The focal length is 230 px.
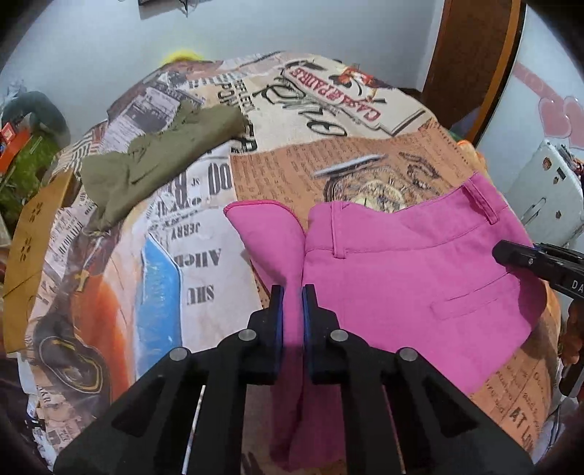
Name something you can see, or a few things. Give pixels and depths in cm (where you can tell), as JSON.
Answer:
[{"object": "pink pants", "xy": [401, 270], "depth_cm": 14.4}, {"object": "newspaper-print blanket", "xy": [204, 277], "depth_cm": 16.9}, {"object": "wooden door", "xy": [471, 61]}]

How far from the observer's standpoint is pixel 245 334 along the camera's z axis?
7.8 centimetres

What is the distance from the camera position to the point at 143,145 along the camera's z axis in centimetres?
32.3

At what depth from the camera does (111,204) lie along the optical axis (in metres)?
0.261

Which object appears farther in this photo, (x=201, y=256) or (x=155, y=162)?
(x=155, y=162)

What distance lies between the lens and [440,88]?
4.644 ft

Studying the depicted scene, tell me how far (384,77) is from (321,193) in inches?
80.45

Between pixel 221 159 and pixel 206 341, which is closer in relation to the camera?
pixel 206 341

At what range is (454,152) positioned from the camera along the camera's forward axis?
12.49 inches

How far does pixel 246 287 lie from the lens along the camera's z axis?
16.4cm

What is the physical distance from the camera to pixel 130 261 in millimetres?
182

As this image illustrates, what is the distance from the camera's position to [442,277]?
0.141m

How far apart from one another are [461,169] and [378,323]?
346 mm

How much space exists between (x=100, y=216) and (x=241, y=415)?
1.205ft

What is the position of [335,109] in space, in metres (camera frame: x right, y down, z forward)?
(0.082, -0.239, 0.375)

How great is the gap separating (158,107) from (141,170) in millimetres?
267

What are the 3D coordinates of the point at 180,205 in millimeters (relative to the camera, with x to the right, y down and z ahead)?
(-132, -35, 239)

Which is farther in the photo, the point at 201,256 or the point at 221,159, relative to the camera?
the point at 221,159
